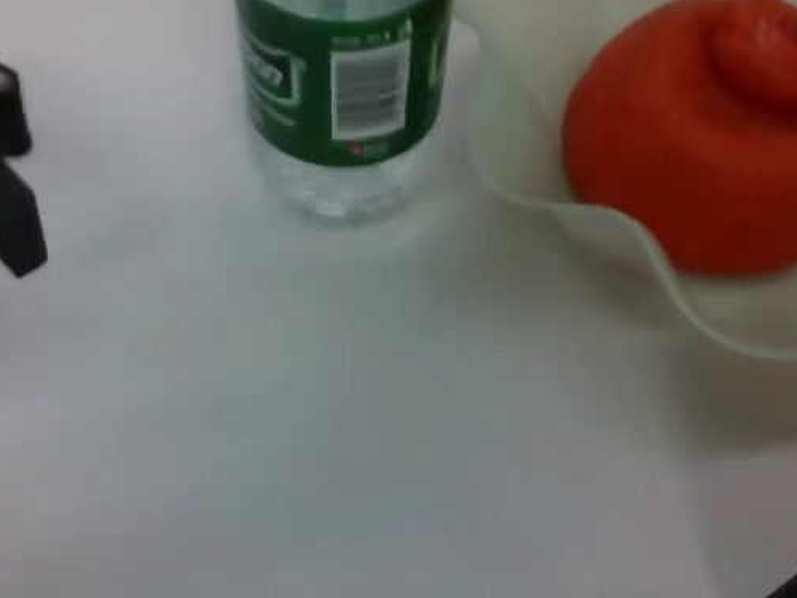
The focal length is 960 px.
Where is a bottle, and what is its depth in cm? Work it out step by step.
Location: (345, 72)
Edges: (247, 90), (440, 90)
Size in pixels = 440 - 247 = 193 px
Real size ≈ 5.4 cm
Distance = focal length · real size / size in pixels = 960 · 5.4 / 193 = 26.9 cm
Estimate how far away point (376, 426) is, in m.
0.268
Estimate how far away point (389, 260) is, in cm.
29.9
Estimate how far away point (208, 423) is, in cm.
26.9
